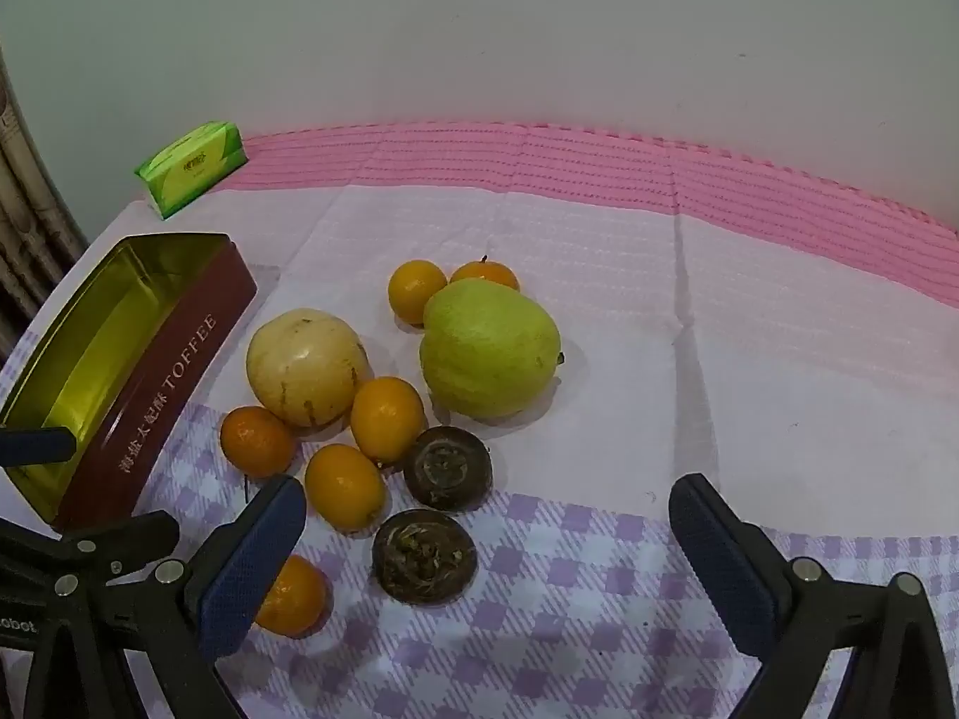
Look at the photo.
Sorting the green tissue pack at (187, 169) and the green pear-like fruit at (491, 343) by pixel x in descending order, which comes first, the green pear-like fruit at (491, 343) or the green tissue pack at (187, 169)?
=> The green pear-like fruit
If the green pear-like fruit at (491, 343) and the green tissue pack at (187, 169) got mixed up and traded places, where would the green tissue pack at (187, 169) sit relative to the green pear-like fruit at (491, 343) afterward, right or left?
=> Right
Flicking between left and right images of a stereo camera here, which would appear to jump more: the green tissue pack at (187, 169) or the green pear-like fruit at (491, 343)?
=> The green pear-like fruit
